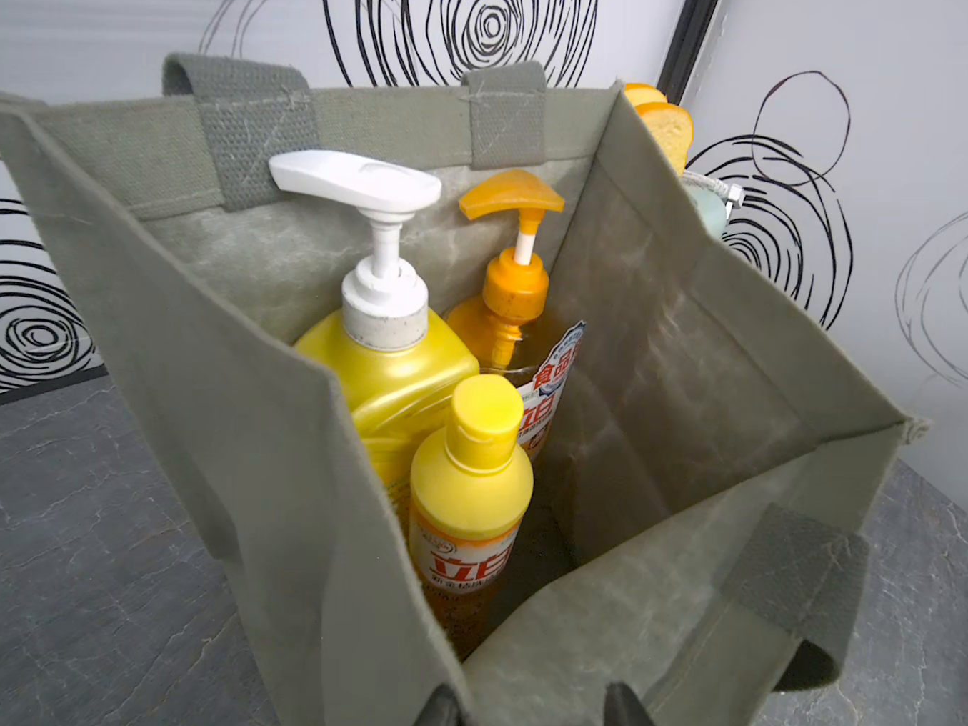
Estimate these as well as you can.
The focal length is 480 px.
**Question:** Sorting by position in the frame with the highest in the image listed first, which of the small bottle at x=471, y=470 or the yellow pump bottle at x=399, y=360 comes first?
**Answer:** The yellow pump bottle.

**Question:** Which of the yellow pump bottle at x=399, y=360 or the small bottle at x=471, y=470 survives longer if the picture is cropped upward from its bottom?
**Answer:** The yellow pump bottle.

**Question:** After giving the photo a quarter turn to the left, is the gripper above or below the yellow pump bottle at x=399, y=360?
**Answer:** Above.

